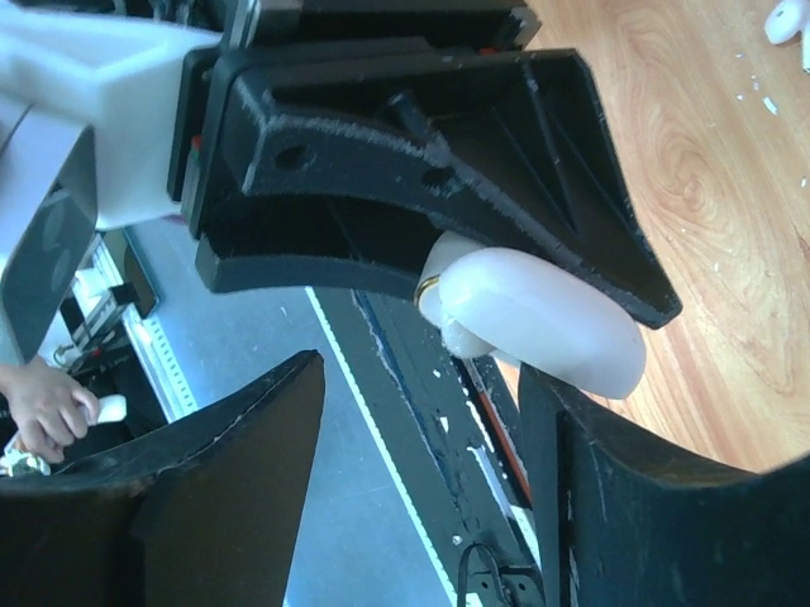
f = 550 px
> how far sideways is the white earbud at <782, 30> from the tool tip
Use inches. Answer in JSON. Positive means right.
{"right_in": 6}
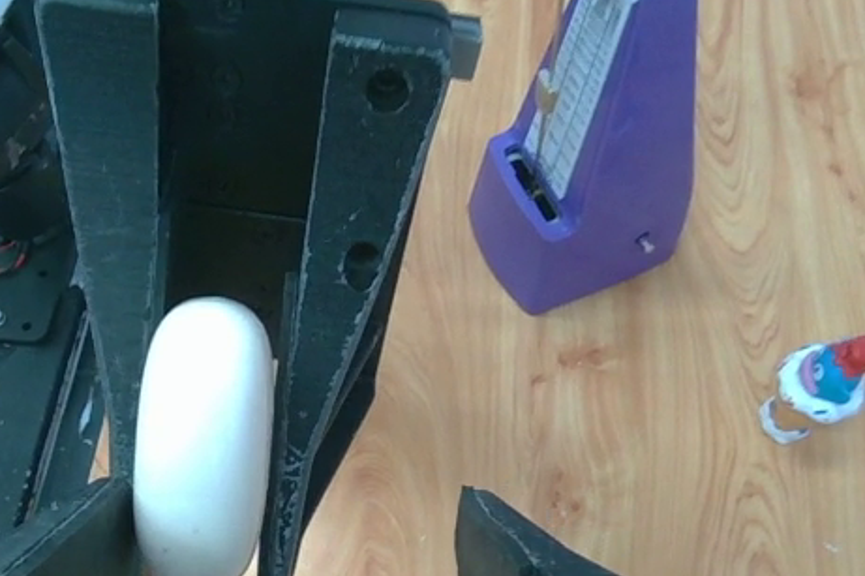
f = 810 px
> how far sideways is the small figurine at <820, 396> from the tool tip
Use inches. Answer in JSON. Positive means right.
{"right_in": 10}
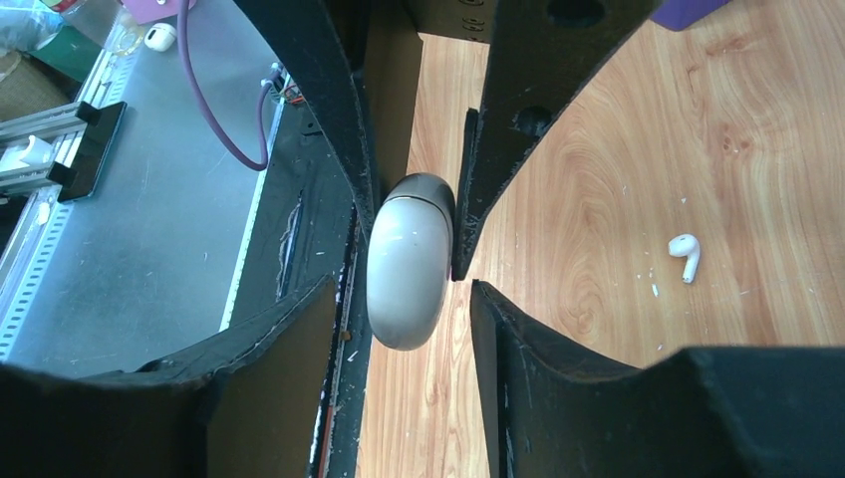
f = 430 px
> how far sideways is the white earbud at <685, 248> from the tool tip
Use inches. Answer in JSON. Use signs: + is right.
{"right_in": 7}
